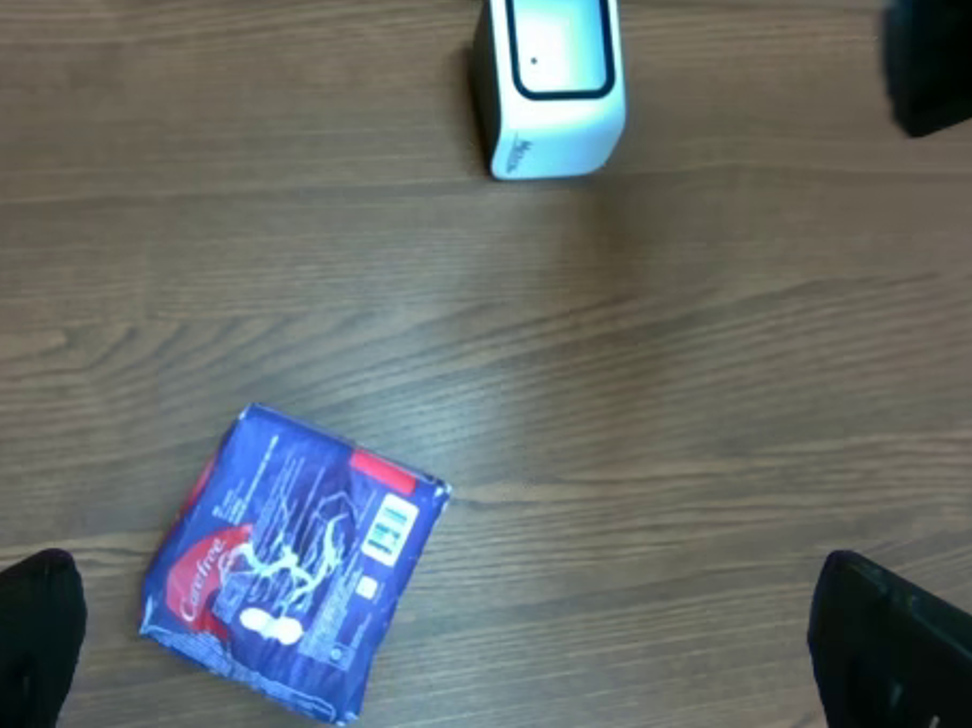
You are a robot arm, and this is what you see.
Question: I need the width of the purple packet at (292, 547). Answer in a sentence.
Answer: That'd be about 0.119 m.

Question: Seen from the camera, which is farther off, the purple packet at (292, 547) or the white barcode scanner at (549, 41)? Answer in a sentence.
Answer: It would be the white barcode scanner.

